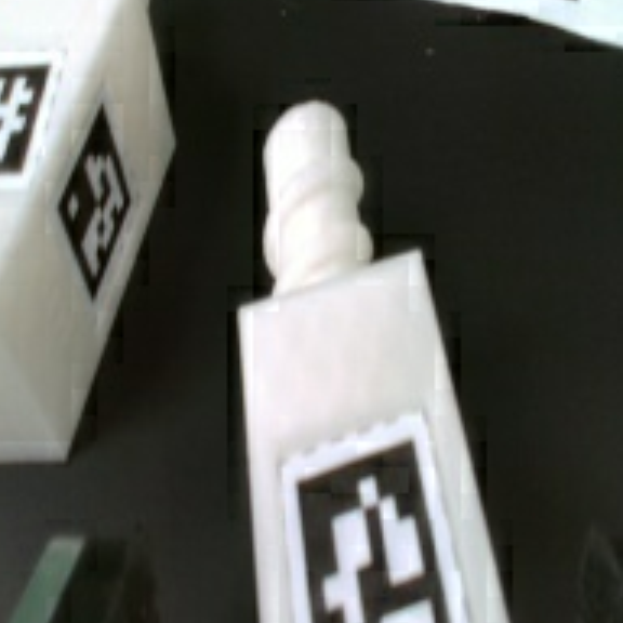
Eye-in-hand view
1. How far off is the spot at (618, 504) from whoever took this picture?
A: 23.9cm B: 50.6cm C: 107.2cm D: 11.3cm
D: 11.3cm
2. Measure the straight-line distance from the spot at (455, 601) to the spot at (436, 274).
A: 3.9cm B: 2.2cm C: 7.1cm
C: 7.1cm
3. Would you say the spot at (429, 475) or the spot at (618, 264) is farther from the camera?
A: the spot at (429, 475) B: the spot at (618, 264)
B: the spot at (618, 264)
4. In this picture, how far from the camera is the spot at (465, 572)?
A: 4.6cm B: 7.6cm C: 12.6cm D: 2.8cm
B: 7.6cm
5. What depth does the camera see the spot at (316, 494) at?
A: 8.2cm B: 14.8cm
A: 8.2cm
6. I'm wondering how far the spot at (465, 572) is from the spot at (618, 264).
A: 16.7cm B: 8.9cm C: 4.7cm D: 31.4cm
B: 8.9cm
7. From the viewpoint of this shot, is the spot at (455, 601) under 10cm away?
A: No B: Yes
B: Yes
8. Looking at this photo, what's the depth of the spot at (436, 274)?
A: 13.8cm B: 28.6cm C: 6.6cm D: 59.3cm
A: 13.8cm
